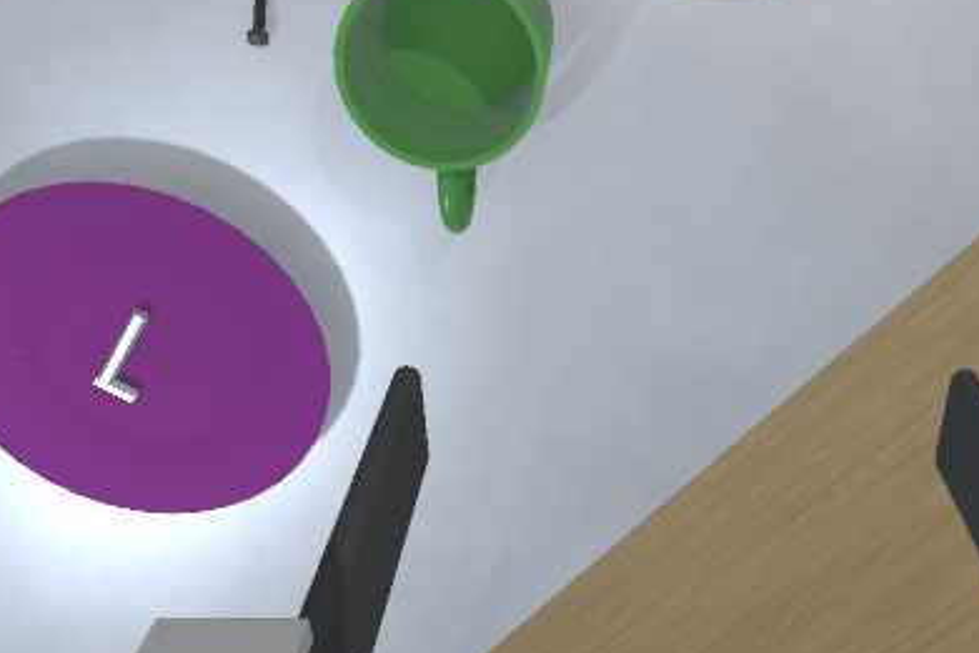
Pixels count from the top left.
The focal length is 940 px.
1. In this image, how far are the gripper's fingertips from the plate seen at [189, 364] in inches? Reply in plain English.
The fingertips are 15.4 inches from the plate seen at [189, 364].
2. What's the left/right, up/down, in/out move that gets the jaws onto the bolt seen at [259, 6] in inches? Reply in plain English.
6.1 inches left, 0.2 inches up and 11.1 inches forward to reach the bolt seen at [259, 6].
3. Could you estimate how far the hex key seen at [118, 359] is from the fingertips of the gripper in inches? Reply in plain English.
About 15.8 inches straight-line.
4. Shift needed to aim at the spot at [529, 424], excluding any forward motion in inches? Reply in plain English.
About 2.1 inches left and 8.1 inches down.
